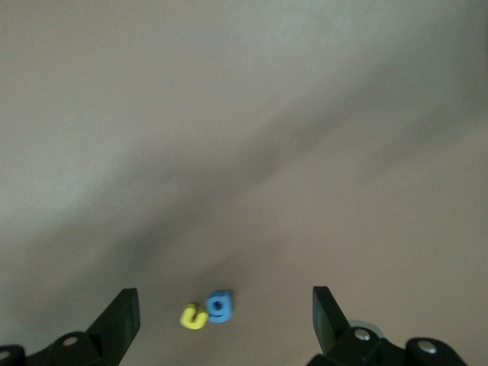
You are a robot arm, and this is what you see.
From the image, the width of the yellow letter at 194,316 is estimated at 3 cm.
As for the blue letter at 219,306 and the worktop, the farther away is the blue letter.
